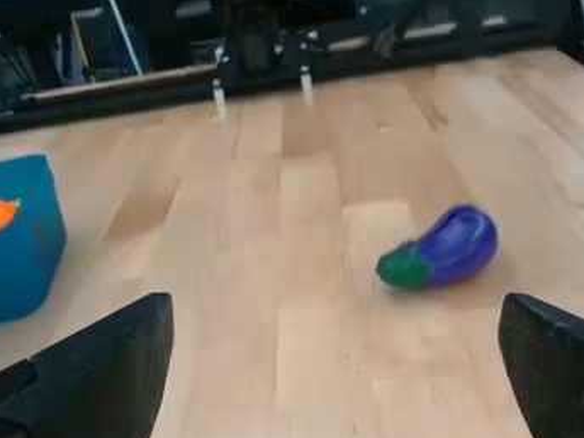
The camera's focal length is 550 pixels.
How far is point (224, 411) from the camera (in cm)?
26.6
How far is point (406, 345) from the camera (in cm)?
28.4
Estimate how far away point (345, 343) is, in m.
0.292
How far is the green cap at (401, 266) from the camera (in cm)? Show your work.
Physical size ≈ 2.4 cm
Opposite edges: (393, 250), (412, 289)
Size in the image = √((412 - 393)² + (289 - 250)²) = 43 px
Depth = focal length × physical size / size in the image = 550 × 2.4 / 43 = 30.7 cm
